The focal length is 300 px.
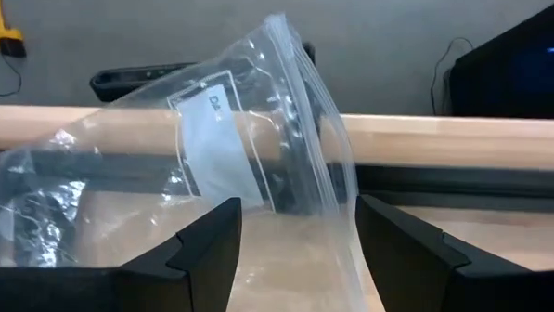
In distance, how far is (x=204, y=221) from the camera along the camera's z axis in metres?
0.08

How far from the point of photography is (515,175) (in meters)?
0.15

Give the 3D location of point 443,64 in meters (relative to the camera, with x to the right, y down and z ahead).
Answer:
(0.468, -0.258, 0.847)

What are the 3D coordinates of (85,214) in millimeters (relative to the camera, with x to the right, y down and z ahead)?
(-113, 35, 175)

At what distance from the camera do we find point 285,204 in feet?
0.54

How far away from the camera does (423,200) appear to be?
162 mm

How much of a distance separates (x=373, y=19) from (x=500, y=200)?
0.83 meters

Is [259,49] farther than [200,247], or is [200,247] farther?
[259,49]

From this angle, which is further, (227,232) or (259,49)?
(259,49)

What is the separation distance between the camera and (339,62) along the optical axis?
87.5 centimetres

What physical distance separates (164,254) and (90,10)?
3.964ft

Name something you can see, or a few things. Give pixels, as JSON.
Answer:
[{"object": "clear plastic bag", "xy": [207, 164]}]

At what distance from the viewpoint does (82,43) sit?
1.00 metres

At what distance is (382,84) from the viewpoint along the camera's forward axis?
867mm

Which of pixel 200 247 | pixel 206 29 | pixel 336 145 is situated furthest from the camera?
pixel 206 29

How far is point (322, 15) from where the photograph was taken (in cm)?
87.5

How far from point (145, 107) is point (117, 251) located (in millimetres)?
86

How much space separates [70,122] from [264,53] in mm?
119
